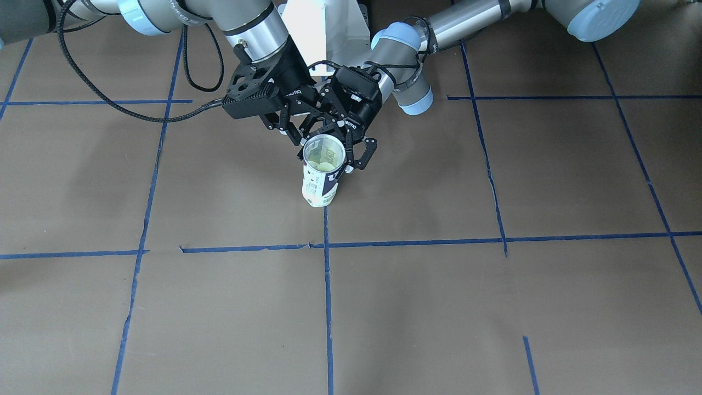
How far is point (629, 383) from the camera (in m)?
0.75
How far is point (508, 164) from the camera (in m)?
0.94
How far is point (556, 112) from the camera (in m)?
1.02
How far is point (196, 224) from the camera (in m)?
0.84
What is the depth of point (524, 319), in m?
0.79
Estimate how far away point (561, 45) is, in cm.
112.1
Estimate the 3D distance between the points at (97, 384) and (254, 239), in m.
0.39
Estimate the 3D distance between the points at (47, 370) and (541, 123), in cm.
122.6
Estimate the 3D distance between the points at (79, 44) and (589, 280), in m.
1.42
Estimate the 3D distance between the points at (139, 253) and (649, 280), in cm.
111.8
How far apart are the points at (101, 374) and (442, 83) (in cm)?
101.6
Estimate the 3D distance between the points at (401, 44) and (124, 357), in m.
0.79
